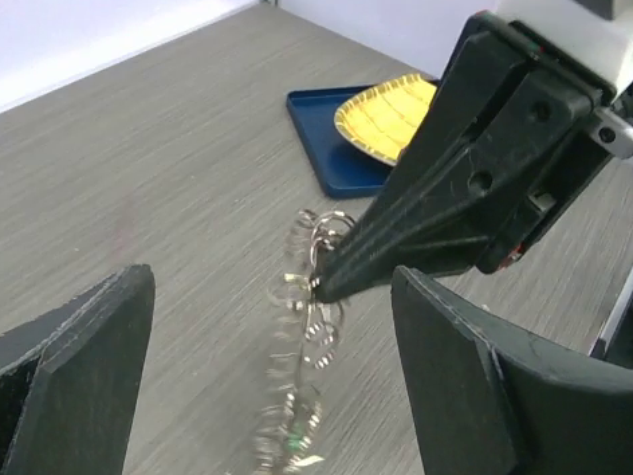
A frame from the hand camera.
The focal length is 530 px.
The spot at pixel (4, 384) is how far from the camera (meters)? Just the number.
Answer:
0.069
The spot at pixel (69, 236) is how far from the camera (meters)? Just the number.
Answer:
0.509
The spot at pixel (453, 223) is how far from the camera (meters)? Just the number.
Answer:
0.228
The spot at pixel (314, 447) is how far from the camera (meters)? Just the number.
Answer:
0.406
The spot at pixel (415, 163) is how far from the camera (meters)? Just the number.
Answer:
0.212
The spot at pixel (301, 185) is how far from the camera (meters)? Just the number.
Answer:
0.599
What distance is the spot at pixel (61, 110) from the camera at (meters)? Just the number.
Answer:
0.639
